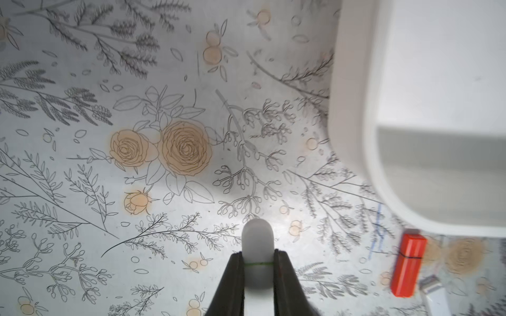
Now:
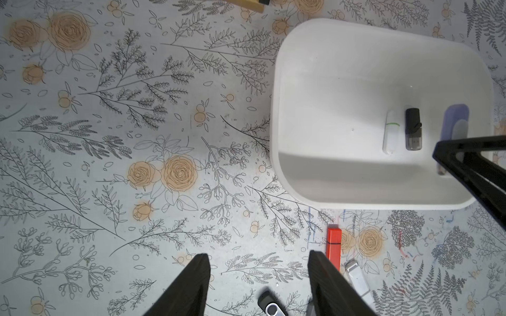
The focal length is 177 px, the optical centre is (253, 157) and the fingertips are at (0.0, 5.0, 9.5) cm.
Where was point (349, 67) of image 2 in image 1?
out of view
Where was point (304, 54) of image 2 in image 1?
out of view
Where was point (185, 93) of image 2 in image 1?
[186, 10]
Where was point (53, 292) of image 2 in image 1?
[41, 294]
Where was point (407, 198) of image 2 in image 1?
out of view
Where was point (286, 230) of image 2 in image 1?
[341, 235]
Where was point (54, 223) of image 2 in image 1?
[23, 214]
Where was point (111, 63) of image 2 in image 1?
out of view
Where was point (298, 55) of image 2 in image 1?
out of view
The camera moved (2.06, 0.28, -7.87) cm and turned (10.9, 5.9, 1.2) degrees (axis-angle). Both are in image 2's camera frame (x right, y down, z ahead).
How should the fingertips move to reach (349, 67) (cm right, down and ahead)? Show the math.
In image 1: out of view, so can't triangulate
Estimated depth ≈ 22.3 cm
Right of the camera ≈ 12.0 cm
Down from the camera ≈ -10.6 cm
From the fingertips = (right, down, depth) − fingertips = (12.0, -10.6, 22.3) − (0.0, 5.0, 9.5) = (12.0, -15.6, 12.8) cm
Is that point where the fingertips would close? no
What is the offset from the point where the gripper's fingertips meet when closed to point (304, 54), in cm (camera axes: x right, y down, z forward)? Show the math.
In image 1: out of view, so can't triangulate
Estimated depth ≈ 20.2 cm
Right of the camera ≈ 5.8 cm
Down from the camera ≈ -11.0 cm
From the fingertips = (right, down, depth) − fingertips = (5.8, -11.0, 20.2) − (0.0, 5.0, 9.5) = (5.8, -16.0, 10.7) cm
Is that point where the fingertips would close? no
